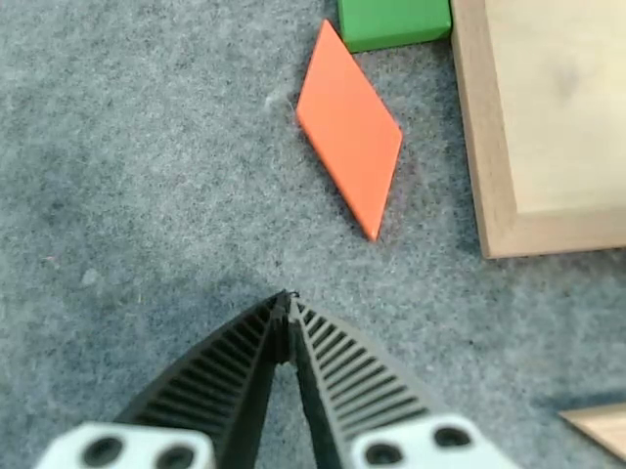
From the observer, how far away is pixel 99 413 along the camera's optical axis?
0.143 m

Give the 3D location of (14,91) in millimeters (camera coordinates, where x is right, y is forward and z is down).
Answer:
(-115, 171, -56)

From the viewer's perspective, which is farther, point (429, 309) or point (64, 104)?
point (64, 104)

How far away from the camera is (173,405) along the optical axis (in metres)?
0.082

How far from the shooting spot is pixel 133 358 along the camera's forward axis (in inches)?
5.70

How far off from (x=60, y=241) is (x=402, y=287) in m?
0.119

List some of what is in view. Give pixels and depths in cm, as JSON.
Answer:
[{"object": "green square", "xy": [391, 21], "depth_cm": 14.2}]

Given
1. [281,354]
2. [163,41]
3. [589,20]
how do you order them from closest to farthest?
[281,354] < [589,20] < [163,41]

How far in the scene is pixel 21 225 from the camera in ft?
0.526

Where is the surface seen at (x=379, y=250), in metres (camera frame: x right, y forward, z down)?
(0.021, 0.138, 0.004)

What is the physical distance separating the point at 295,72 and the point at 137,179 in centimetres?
6.7

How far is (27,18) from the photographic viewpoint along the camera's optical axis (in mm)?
176

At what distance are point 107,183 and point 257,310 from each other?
8.1cm

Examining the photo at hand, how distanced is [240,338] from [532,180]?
96 mm

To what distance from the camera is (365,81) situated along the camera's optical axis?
0.453ft

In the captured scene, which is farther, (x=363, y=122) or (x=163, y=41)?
(x=163, y=41)

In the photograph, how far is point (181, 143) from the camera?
0.155 metres

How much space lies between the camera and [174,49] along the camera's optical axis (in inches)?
6.36
